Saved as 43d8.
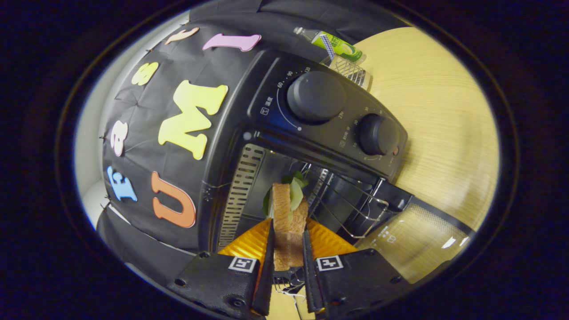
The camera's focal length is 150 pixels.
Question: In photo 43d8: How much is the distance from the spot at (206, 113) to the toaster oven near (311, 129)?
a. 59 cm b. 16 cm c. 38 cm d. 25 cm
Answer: a

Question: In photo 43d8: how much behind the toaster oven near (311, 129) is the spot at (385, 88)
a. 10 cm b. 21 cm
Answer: a

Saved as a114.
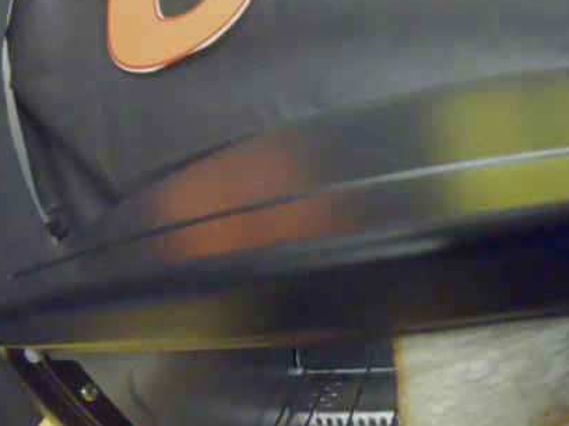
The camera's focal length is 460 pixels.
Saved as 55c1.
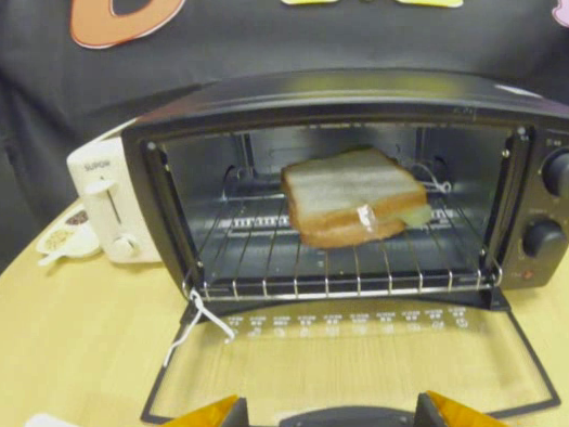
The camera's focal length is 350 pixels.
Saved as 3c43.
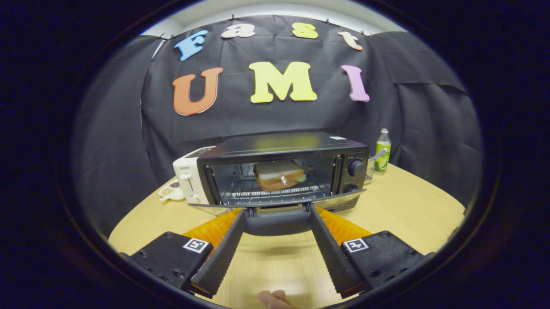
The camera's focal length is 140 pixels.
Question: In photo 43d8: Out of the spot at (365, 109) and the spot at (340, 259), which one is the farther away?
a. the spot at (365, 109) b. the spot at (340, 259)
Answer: a

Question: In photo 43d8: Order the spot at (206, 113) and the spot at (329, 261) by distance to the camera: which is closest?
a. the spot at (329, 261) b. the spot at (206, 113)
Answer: a

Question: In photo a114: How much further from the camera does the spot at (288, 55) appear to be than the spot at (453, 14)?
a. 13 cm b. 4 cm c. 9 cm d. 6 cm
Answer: c

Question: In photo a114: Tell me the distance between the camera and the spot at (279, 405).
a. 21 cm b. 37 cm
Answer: a

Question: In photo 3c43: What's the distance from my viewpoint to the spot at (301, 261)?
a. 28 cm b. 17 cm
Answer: b

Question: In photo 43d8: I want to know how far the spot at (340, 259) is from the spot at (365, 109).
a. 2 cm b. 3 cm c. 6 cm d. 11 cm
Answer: d

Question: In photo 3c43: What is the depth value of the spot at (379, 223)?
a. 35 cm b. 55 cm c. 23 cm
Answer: c

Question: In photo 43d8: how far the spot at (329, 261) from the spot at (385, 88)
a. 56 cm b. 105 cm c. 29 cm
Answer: c

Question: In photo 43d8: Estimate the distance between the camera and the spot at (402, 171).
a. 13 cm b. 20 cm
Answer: a

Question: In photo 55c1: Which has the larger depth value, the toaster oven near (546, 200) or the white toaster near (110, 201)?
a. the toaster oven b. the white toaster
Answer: b

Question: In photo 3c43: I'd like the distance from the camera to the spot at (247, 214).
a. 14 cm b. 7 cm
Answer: a

